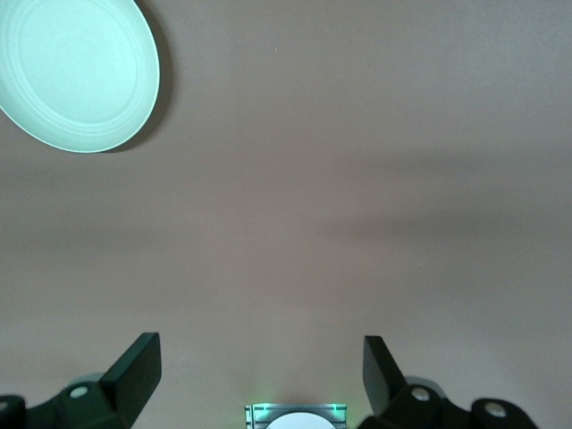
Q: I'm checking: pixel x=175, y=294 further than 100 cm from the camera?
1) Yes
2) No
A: 2
